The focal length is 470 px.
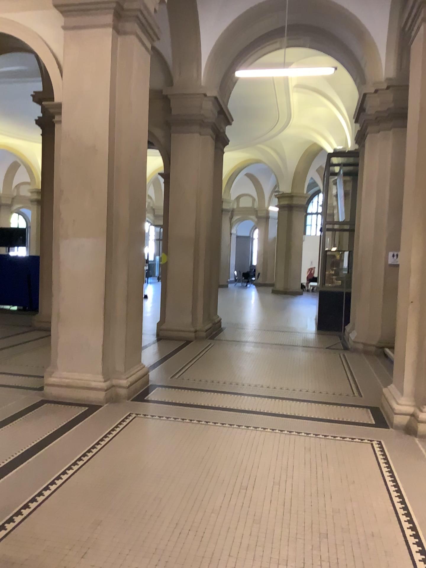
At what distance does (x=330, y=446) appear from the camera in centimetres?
405

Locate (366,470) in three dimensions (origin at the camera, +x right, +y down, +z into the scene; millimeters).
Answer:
(1174, 1468, 3600)

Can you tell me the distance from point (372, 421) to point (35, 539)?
3.32m

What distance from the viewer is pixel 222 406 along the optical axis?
4887 mm

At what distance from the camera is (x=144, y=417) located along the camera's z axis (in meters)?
4.53

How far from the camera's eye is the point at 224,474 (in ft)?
11.2

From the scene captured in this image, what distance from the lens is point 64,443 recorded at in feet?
12.6

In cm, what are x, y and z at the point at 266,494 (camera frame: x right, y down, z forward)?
(36, 145, 316)

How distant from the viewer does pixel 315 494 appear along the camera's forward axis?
3191 mm

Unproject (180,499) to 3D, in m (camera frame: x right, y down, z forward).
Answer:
(-0.21, 1.44, 3.06)

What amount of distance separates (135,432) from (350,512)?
6.38 ft

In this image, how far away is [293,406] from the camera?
16.2ft

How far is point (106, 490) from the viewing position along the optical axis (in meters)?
3.14

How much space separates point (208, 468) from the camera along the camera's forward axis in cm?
352
